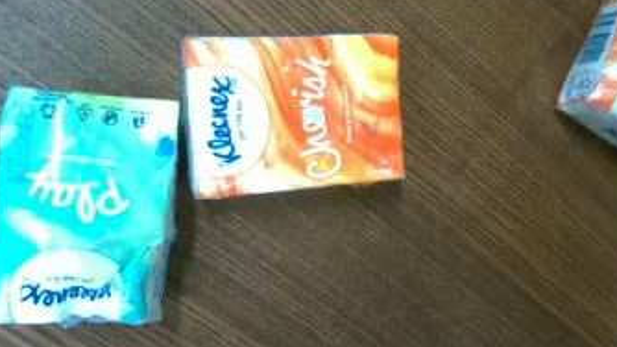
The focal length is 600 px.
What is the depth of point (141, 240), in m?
0.180
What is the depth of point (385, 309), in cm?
23.8
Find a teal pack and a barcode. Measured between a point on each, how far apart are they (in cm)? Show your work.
Teal pack: at (85, 144), depth ~ 17.3 cm
Barcode: at (608, 19), depth ~ 24.5 cm
Offset in the image plane ~ 19.2 cm
Depth offset = 24.5 - 17.3 = 7.2 cm
Total distance = sqrt(offset in the image plane**2 + depth offset**2) = sqrt(19.2**2 + 7.2**2) = 20.5 cm
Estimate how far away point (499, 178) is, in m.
0.250
